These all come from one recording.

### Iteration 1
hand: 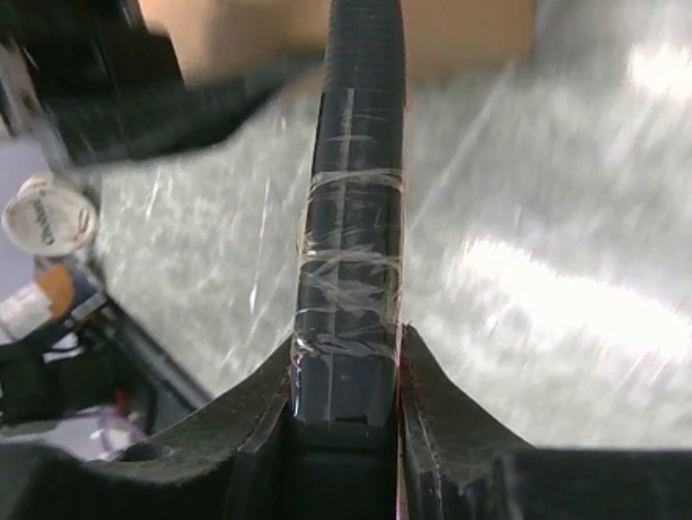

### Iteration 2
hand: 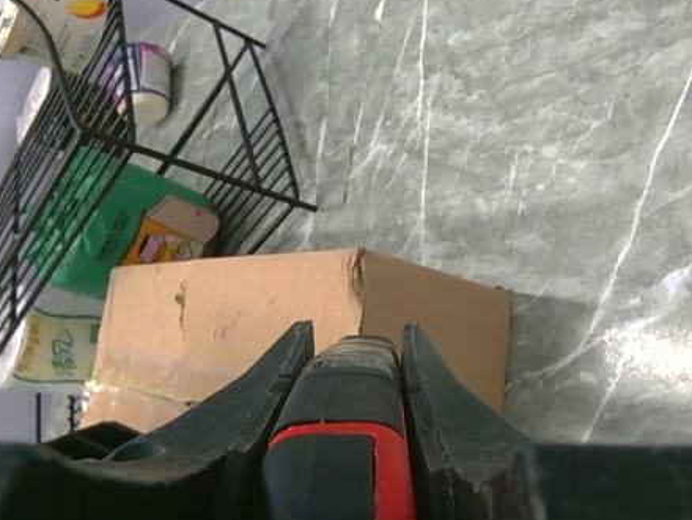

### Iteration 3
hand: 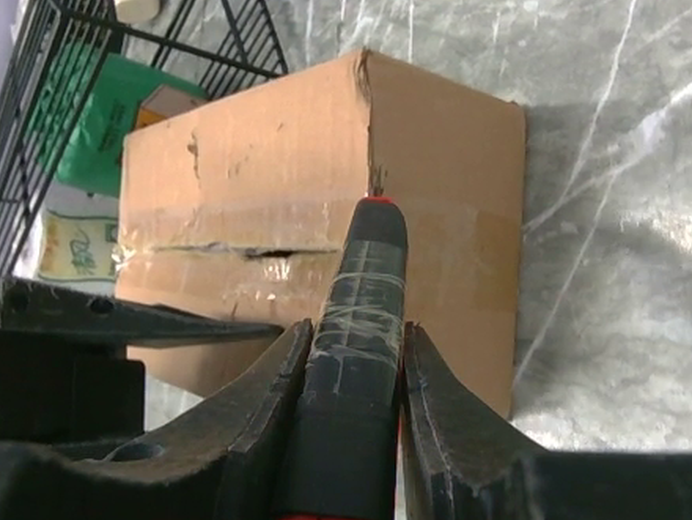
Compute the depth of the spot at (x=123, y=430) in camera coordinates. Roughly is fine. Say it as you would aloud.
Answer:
Twenty-nine centimetres.
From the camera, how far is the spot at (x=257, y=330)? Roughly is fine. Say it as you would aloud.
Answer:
Twenty-nine centimetres.
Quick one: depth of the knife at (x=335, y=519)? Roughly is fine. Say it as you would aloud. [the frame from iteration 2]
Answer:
Seven centimetres.
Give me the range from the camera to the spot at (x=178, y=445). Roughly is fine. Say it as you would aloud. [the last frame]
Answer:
Eight centimetres.
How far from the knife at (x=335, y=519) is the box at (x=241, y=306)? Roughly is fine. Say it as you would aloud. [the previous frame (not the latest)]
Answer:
Twenty-five centimetres.
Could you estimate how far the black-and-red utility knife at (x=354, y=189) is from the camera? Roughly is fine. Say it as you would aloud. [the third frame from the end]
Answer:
Eleven centimetres.
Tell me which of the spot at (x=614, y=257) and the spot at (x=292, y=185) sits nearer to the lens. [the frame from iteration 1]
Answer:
The spot at (x=614, y=257).
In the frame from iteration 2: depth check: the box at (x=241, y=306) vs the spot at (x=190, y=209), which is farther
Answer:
The spot at (x=190, y=209).
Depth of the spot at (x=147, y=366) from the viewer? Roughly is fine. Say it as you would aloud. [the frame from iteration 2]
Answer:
Thirty-eight centimetres.
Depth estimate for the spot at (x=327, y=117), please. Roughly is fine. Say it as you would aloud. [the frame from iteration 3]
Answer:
Twenty-seven centimetres.
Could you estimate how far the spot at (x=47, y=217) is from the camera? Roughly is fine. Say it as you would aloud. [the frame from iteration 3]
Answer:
Sixty centimetres.
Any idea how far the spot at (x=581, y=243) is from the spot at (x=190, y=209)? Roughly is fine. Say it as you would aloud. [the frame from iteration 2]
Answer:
Thirty-three centimetres.
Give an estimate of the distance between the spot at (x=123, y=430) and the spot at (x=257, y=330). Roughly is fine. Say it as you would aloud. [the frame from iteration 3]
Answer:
Eight centimetres.
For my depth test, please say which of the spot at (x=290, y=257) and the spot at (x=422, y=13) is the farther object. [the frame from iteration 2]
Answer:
The spot at (x=422, y=13).
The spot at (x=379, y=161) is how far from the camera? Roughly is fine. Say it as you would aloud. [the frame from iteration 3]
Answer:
Twenty-five centimetres.
